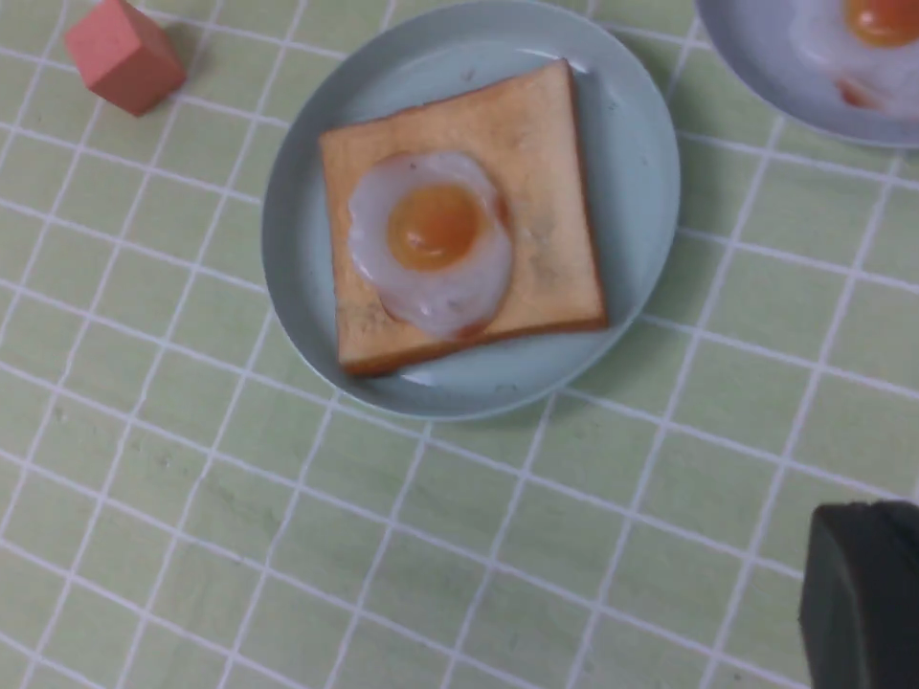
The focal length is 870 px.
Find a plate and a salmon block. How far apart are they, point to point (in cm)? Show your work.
Plate: pixel (472, 44), depth: about 39.5 cm
Salmon block: pixel (119, 46), depth: about 41.2 cm
Difference in the image plane: about 16.8 cm
Depth difference = 41.2 - 39.5 = 1.7 cm
Straight-line distance = sqrt(difference in the image plane^2 + depth difference^2) = sqrt(16.8^2 + 1.7^2) = 16.9 cm
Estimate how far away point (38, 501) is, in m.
0.42
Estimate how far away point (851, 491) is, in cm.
32.8
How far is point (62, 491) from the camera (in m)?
0.42
